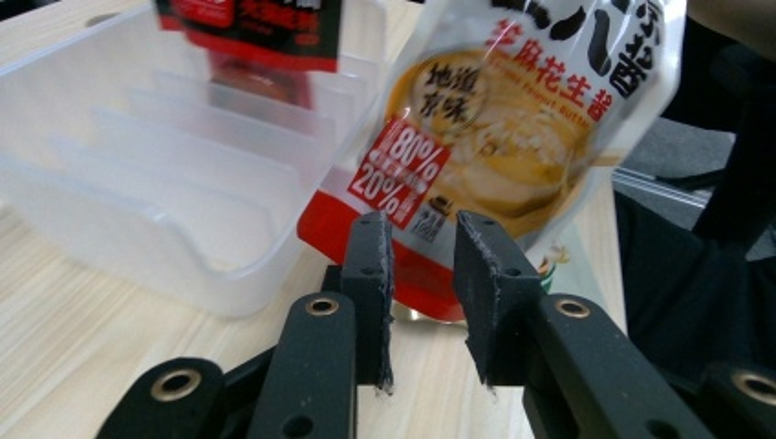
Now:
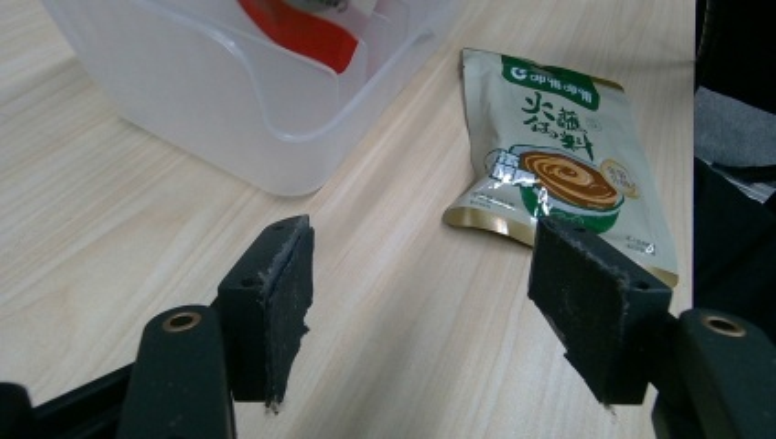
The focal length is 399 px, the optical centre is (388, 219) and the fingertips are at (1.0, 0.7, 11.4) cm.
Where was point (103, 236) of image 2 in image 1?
[54, 389]
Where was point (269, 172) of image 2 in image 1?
[217, 301]
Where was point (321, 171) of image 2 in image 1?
[265, 292]
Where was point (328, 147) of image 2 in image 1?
[268, 274]
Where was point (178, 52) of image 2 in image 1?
[114, 219]
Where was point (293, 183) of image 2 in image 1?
[241, 306]
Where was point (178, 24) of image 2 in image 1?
[110, 203]
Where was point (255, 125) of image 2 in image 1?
[195, 270]
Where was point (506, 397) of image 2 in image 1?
out of view
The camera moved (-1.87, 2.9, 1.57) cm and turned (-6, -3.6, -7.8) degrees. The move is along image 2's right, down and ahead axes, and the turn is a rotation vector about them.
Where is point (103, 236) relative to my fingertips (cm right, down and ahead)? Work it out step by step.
In image 1: (54, 389)
Lens distortion: small
With the camera's turn undone = (54, 389) rotated by (6, 3.6, 7.8) degrees = (89, 294)
Parallax in y = 294 - 236 = 58 px
Pixels from centre = 294 - 219 = 75 px
Depth = (focal length · move down - pixels from centre · move ahead) / parallax = (399 · 2.9 - 75 · 1.57) / 58 = (1157.1 - 117.75) / 58 = 1039.35 / 58 = 17.9 cm
Right of the camera = (x - centre x) · depth / focal length = (103 - 388) · 17.9 / 399 = -12.8 cm
Down from the camera = (y - centre y) · depth / focal length = (236 - 219) · 17.9 / 399 = 0.8 cm
Offset = (right, down, depth) - fingertips = (-12.8, 0.8, 17.9) - (1.0, 0.7, 11.4) = (-13.8, 0.1, 6.5) cm
Between the fingers? no
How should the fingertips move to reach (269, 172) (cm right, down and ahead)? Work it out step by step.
In image 1: (217, 301)
Lens distortion: small
With the camera's turn undone = (217, 301) rotated by (6, 3.6, 7.8) degrees = (242, 236)
Parallax in y = 236 - 172 = 64 px
Pixels from centre = 236 - 219 = 17 px
Depth = (focal length · move down - pixels from centre · move ahead) / parallax = (399 · 2.9 - 17 · 1.57) / 64 = (1157.1 - 26.69) / 64 = 1130.41 / 64 = 17.7 cm
Right of the camera = (x - centre x) · depth / focal length = (269 - 388) · 17.7 / 399 = -5.3 cm
Down from the camera = (y - centre y) · depth / focal length = (172 - 219) · 17.7 / 399 = -2.1 cm
Offset = (right, down, depth) - fingertips = (-5.3, -2.1, 17.7) - (1.0, 0.7, 11.4) = (-6.3, -2.8, 6.3) cm
Between the fingers? no
